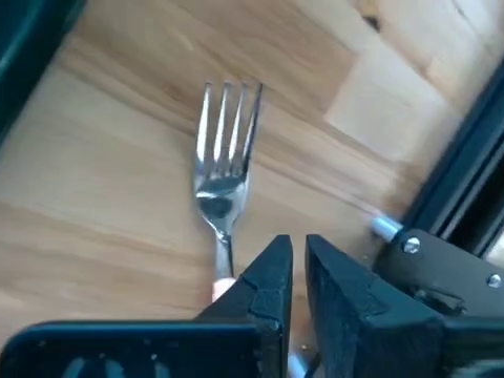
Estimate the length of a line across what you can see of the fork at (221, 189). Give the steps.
Real size ≈ 2.4 cm
Endpoints: (193, 185), (246, 193)
Apparent size = √((246 - 193)² + (193 - 185)²) = 54 px
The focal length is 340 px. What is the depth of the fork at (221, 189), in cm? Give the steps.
Depth = focal length · real size / apparent size = 340 · 2.4 / 54 = 15.1 cm
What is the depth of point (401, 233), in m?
0.183
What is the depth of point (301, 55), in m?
0.143
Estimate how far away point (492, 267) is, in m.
0.235
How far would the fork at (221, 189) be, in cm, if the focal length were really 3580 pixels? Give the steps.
Depth = focal length · real size / apparent size = 3580 · 2.4 / 54 = 159.1 cm
